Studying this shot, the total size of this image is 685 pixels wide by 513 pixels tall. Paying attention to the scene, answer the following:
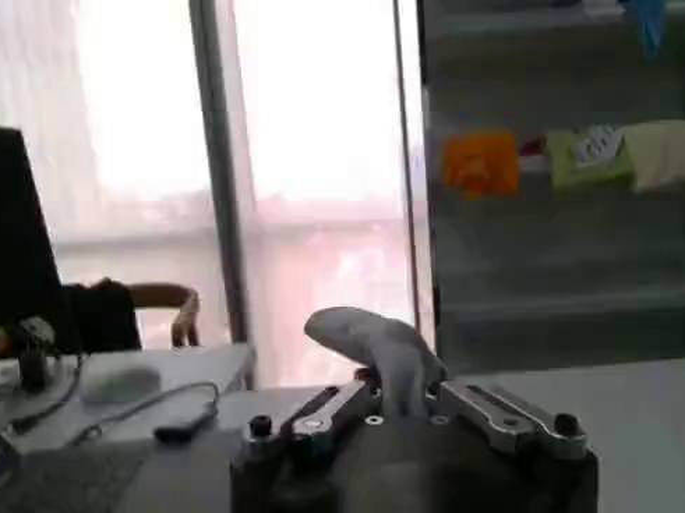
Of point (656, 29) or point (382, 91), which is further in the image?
point (382, 91)

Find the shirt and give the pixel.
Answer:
[375,350]

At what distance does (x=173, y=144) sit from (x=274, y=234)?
0.50 metres

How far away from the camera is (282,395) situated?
2.015 feet

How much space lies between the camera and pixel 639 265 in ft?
4.41

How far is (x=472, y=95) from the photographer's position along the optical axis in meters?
1.43

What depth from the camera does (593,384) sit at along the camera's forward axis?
551 millimetres

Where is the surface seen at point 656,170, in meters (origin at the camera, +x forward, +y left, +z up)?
(1.045, -0.747, 0.205)

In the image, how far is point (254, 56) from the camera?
1.65 m

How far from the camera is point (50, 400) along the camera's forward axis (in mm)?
664

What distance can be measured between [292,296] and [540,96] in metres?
1.10

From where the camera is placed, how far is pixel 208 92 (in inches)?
66.48

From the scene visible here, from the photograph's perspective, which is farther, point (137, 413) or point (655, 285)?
point (655, 285)

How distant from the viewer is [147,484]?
16.96 inches

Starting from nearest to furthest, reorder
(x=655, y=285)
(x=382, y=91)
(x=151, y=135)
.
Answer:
(x=655, y=285) < (x=382, y=91) < (x=151, y=135)

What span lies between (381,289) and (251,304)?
0.51 m

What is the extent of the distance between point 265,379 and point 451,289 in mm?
900

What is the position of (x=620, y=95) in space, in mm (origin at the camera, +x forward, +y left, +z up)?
(1395, -875, 509)
